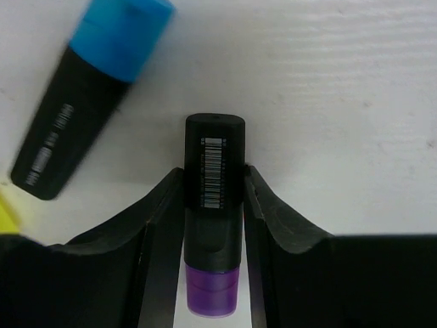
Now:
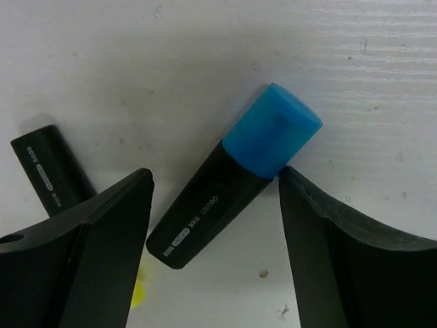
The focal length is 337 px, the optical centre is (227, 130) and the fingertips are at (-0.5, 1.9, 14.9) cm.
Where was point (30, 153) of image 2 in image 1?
out of view
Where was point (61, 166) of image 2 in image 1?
out of view
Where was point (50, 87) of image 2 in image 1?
out of view
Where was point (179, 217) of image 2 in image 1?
[35, 136]
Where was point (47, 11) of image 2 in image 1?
out of view
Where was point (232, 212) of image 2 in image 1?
[93, 123]
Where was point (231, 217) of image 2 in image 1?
[94, 131]
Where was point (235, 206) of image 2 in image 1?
[94, 115]
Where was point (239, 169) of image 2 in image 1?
[90, 69]
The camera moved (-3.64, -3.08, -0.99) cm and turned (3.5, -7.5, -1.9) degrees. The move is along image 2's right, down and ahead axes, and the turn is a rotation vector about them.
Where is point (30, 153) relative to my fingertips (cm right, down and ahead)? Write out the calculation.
In image 1: out of view, so can't triangulate
Estimated depth ≈ 15.4 cm
Right of the camera = (x − centre x) × depth / focal length = (30 − 227) × 15.4 / 337 = -9.0 cm
Down from the camera = (y − centre y) × depth / focal length = (153 − 130) × 15.4 / 337 = 1.1 cm
Offset = (right, down, depth) − fingertips = (-9.0, 1.1, 15.4) − (-0.5, 1.9, 14.9) = (-8.5, -0.8, 0.5) cm
Between the fingers? no
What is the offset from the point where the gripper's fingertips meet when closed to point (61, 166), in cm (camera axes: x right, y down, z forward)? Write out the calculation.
In image 1: out of view, so can't triangulate
Estimated depth ≈ 15.6 cm
Right of the camera = (x − centre x) × depth / focal length = (61 − 227) × 15.6 / 337 = -7.7 cm
Down from the camera = (y − centre y) × depth / focal length = (166 − 130) × 15.6 / 337 = 1.7 cm
Offset = (right, down, depth) − fingertips = (-7.7, 1.7, 15.6) − (-0.5, 1.9, 14.9) = (-7.2, -0.2, 0.7) cm
Between the fingers? no
